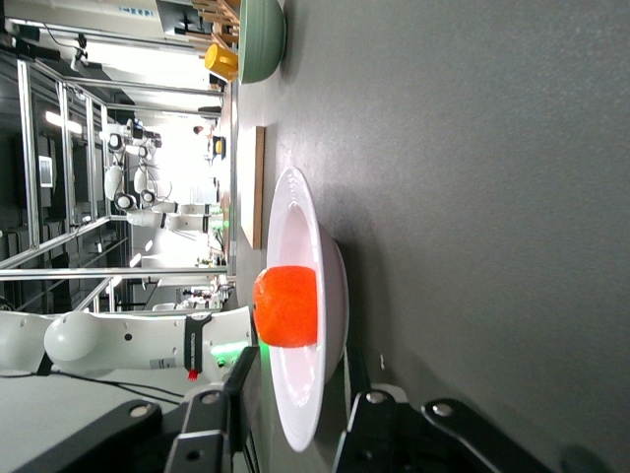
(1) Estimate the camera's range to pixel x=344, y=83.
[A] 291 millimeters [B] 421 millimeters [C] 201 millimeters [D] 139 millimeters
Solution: A
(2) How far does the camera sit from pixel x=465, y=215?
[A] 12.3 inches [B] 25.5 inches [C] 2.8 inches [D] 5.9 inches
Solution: D
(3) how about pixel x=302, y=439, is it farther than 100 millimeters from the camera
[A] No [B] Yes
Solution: B
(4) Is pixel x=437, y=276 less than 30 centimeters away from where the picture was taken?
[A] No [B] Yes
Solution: B
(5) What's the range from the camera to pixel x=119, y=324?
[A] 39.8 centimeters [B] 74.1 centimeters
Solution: B
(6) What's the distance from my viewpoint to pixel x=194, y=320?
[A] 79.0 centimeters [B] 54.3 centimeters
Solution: A
